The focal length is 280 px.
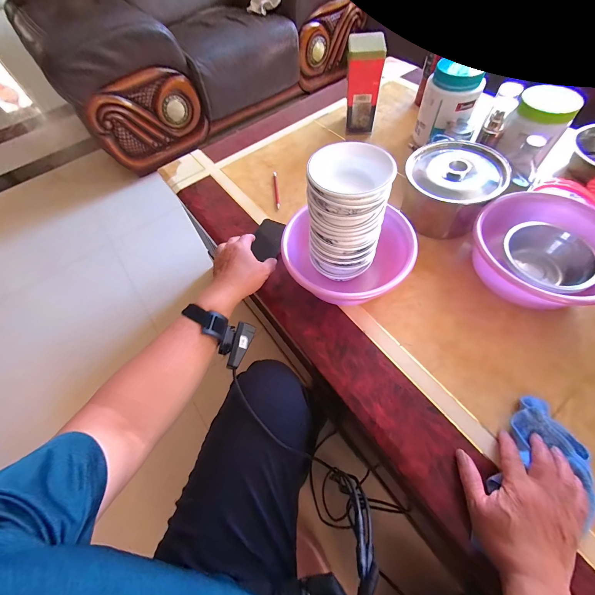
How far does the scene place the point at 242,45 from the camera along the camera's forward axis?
58.16 inches

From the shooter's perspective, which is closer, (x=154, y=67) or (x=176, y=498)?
(x=176, y=498)

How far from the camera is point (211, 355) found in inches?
15.68

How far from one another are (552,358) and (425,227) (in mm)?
311

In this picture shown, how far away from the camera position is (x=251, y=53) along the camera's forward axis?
1.469 metres

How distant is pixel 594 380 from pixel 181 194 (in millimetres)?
902

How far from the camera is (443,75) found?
0.616 meters

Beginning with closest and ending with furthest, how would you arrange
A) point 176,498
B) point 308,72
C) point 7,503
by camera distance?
point 7,503 → point 176,498 → point 308,72

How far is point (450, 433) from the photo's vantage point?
1.280 ft

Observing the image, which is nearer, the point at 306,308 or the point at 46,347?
the point at 306,308

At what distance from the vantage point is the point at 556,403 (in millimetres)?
408

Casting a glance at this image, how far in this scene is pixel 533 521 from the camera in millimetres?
301

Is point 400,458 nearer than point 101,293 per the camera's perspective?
Yes

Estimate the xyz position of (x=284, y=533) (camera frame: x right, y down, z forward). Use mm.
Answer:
(-18, 341, 402)

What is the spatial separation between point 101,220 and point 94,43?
69.7 centimetres

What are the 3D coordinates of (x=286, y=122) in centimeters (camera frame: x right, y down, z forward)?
(-3.5, -54.4, 86.3)

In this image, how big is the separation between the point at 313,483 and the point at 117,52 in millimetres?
1775

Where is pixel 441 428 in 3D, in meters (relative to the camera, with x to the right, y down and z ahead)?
(0.201, 0.183, 0.389)

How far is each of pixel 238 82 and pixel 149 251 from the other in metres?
1.051

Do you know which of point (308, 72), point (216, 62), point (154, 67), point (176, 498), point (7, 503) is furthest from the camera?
point (308, 72)

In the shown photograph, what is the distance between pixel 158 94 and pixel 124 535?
1.665 m

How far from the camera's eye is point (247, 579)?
1.221 ft

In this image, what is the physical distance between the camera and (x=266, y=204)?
668mm
